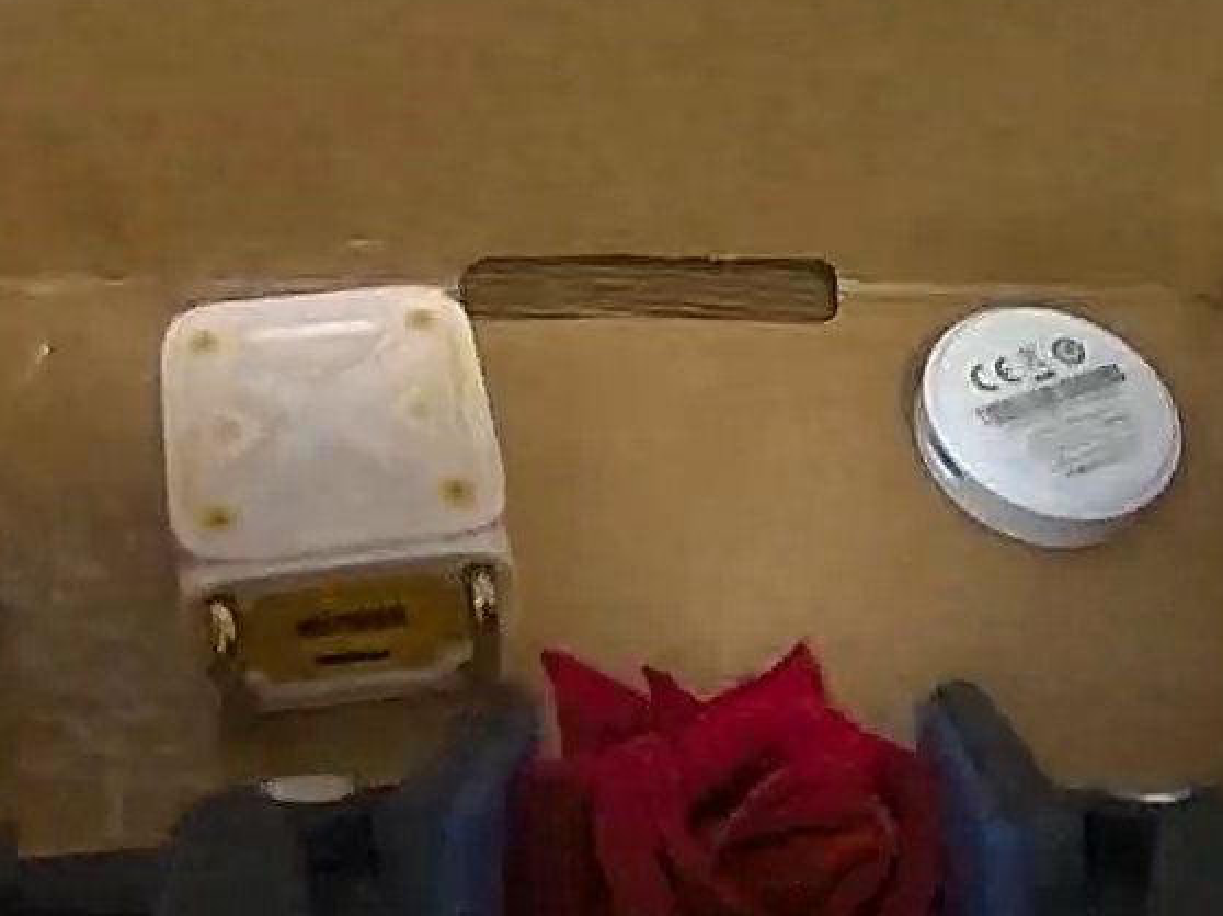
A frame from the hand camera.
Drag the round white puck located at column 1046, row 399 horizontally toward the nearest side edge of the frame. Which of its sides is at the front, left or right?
right
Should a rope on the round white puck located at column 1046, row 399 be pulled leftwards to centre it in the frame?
yes
